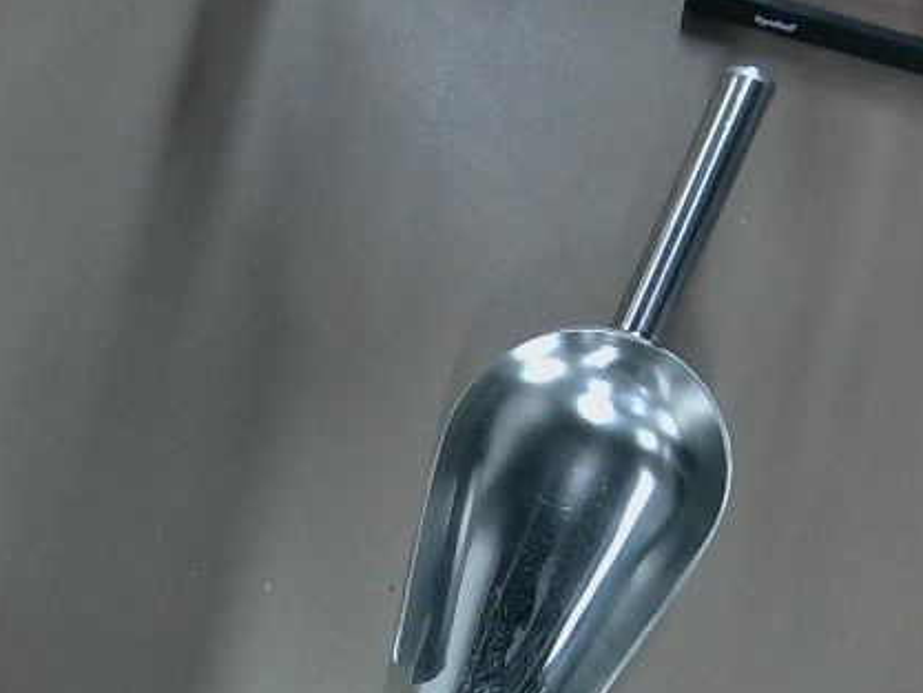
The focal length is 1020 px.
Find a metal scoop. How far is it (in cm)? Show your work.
Pixel: (581, 479)
Edges: (526, 343), (729, 470)
Apparent span = sqrt((729 - 526)**2 + (470 - 343)**2) = 239 px
Real span ~ 7.9 cm
Distance from the camera = focal length * real span / apparent span = 1020 * 7.9 / 239 = 33.7 cm
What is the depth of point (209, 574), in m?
0.375
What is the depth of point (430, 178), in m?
0.383
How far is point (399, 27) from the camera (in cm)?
38.5
